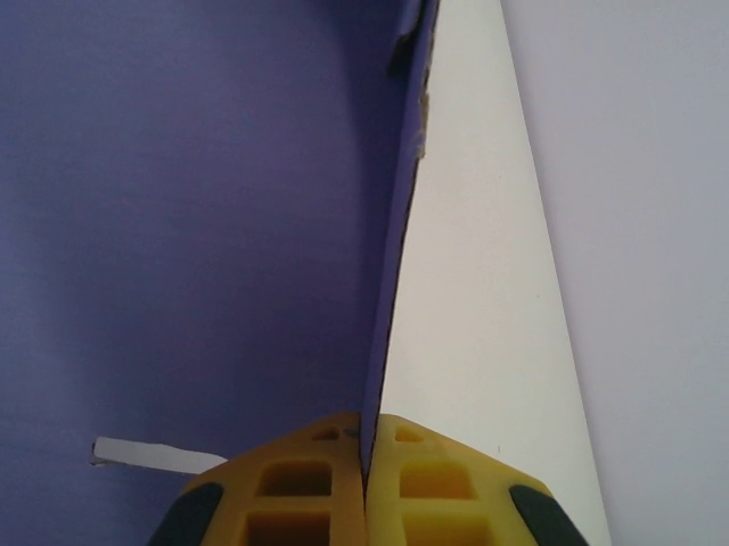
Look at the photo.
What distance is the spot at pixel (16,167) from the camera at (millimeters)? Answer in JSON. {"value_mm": 117}
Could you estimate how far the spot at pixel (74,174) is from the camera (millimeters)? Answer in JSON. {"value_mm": 120}
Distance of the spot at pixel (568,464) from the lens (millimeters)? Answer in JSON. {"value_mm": 495}
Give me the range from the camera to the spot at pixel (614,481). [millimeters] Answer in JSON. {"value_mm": 576}
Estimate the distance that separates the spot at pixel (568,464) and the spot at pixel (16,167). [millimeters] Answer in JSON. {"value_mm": 551}
